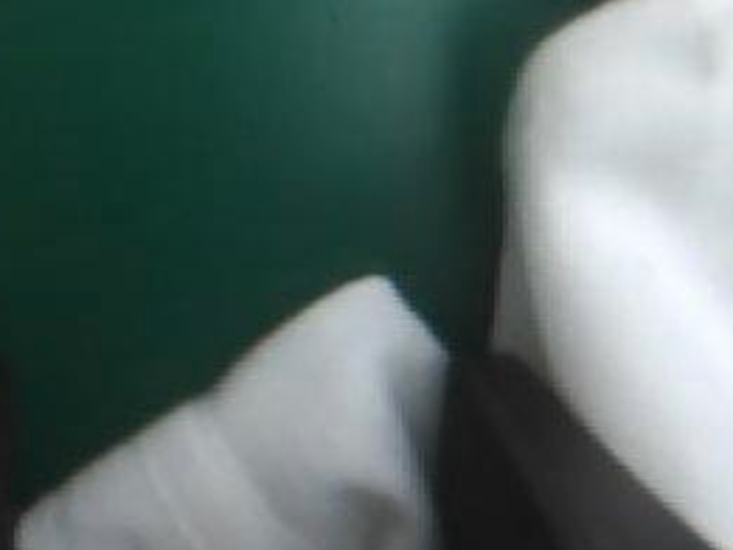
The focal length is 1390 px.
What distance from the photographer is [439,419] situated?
120mm

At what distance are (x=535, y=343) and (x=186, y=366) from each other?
0.030 meters

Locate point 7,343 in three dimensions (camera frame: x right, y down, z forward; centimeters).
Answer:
(-3.1, 0.6, 11.8)

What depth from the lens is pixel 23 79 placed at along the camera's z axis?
11.3 centimetres

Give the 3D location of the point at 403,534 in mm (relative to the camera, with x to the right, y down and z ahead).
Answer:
(3, 21, 117)

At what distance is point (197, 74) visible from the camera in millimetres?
115

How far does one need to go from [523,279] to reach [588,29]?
22mm

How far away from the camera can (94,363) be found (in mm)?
120

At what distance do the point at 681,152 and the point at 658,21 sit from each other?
11mm

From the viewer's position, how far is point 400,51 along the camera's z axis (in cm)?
11.7

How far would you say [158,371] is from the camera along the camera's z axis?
0.396ft

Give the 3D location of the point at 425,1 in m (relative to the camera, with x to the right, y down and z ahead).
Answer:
(0.005, -0.023, 0.116)

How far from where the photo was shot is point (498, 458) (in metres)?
0.103

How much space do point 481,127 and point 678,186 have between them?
0.054 ft

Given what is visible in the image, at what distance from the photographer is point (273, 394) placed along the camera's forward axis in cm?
11.8

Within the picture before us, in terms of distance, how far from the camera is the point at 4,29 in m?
0.112
